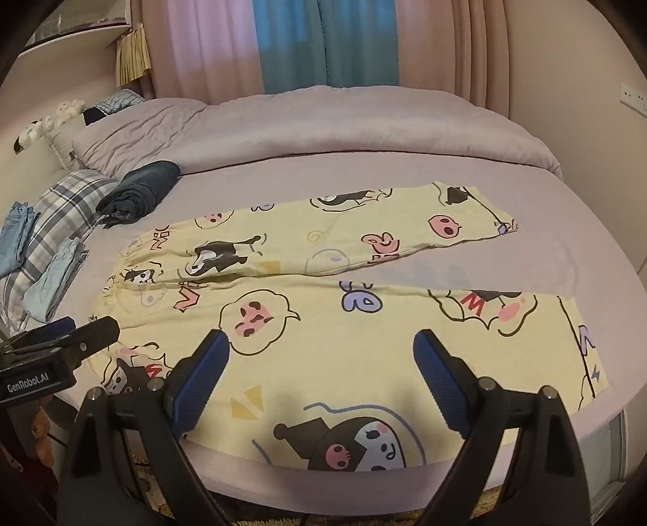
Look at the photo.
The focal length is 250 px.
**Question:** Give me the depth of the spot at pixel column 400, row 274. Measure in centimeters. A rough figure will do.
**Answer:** roughly 28cm

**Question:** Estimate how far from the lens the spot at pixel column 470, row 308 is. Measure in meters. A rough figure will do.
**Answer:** roughly 0.23m

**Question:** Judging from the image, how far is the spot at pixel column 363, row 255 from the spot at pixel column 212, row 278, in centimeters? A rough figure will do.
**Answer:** roughly 19cm

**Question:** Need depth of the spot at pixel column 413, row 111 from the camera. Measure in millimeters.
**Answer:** roughly 620mm

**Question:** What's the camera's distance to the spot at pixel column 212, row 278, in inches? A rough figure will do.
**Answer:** roughly 12in

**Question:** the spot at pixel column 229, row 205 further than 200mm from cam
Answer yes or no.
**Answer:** yes

